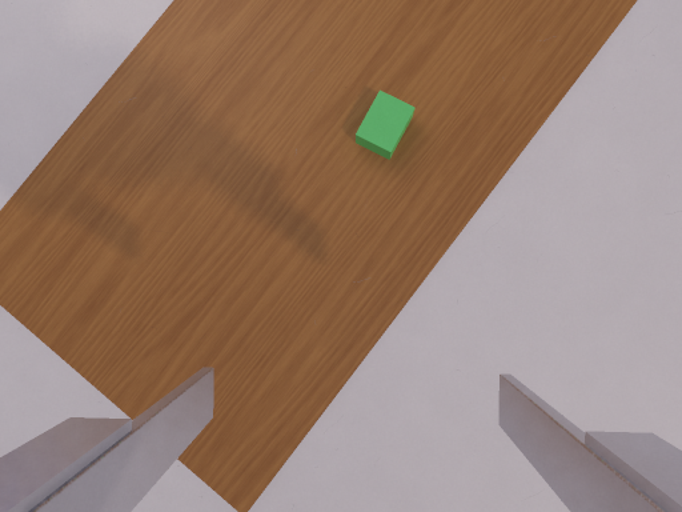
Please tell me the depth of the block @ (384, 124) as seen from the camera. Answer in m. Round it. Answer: 0.25
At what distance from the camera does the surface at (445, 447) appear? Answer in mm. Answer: 244
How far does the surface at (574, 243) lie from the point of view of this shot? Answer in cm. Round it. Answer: 25
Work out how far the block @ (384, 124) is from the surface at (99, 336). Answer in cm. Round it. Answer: 21
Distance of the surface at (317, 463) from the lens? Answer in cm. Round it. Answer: 25
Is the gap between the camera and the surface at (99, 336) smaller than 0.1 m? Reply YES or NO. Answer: NO.
